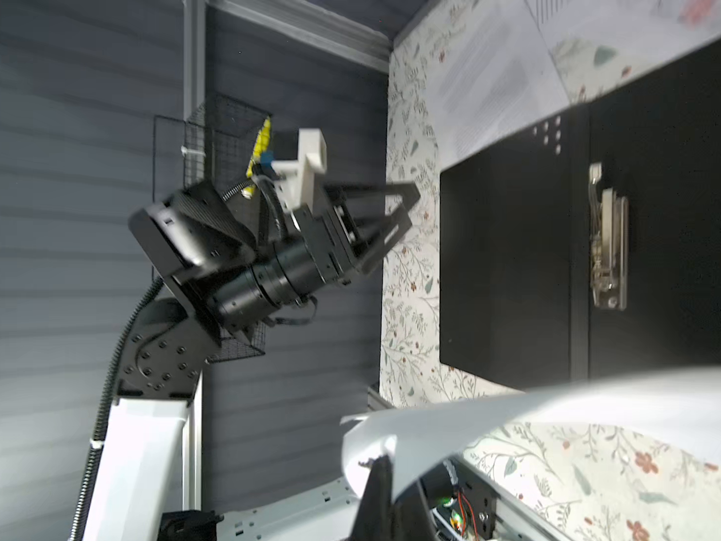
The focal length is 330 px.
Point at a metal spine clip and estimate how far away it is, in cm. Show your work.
Pixel: (609, 208)
Edge pixels: (607, 188), (611, 309)
Span in pixels = √((611 − 607)² + (309 − 188)²) = 121 px
Real span ≈ 11.0 cm
Depth = focal length × real span ÷ span in pixels = 330 × 11.0 ÷ 121 = 30.0 cm
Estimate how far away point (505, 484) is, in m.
0.45
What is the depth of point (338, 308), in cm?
75.6
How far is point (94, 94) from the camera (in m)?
0.52
